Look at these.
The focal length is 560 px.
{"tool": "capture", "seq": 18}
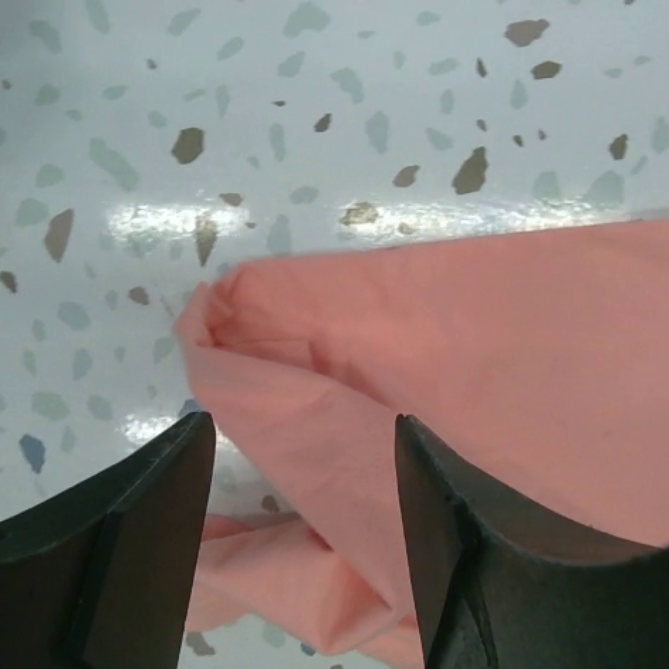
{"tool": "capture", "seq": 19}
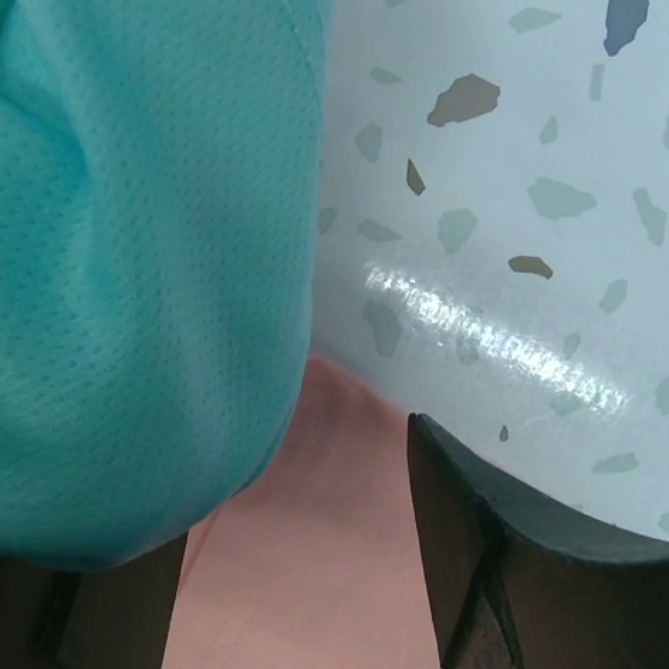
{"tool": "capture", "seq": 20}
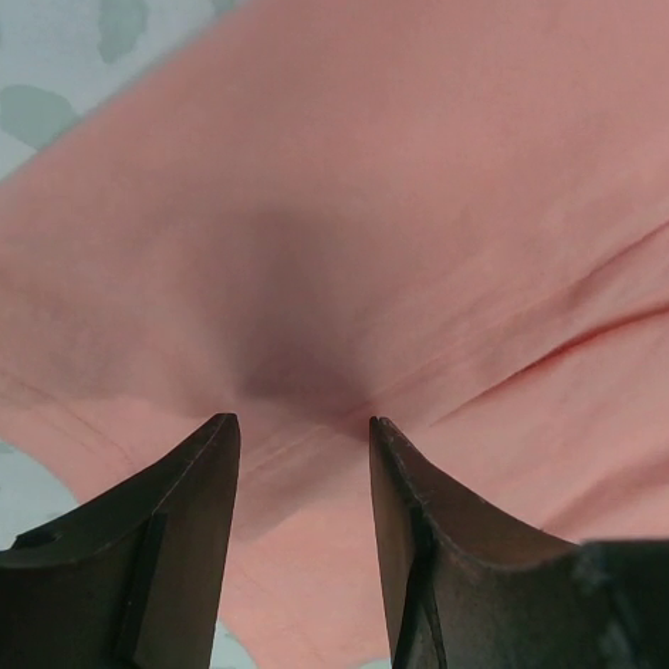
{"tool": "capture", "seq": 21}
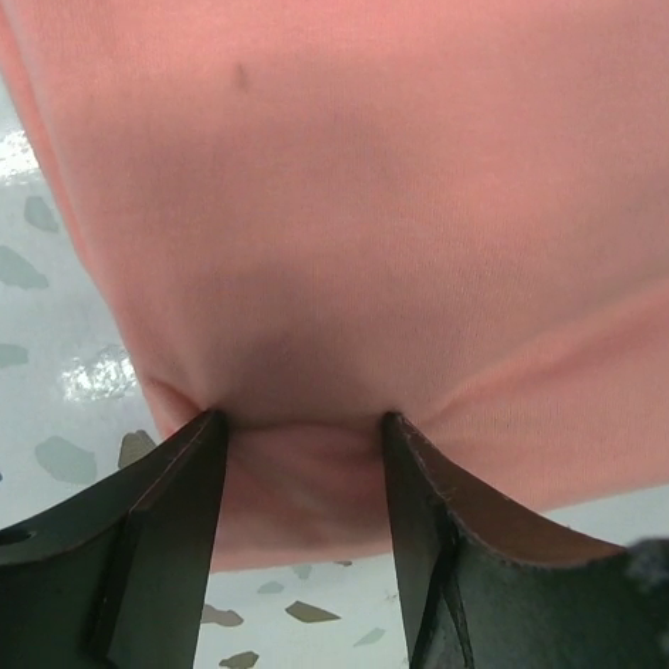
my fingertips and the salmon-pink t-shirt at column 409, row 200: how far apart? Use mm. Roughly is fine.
64 millimeters.

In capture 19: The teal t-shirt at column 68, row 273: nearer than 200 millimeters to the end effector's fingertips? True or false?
True.

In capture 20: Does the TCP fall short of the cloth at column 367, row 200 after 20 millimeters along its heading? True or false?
True.

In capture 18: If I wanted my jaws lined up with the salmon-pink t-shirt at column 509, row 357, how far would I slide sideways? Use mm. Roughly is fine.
100 millimeters right.

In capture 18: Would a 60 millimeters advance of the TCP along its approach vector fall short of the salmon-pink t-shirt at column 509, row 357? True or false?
True.

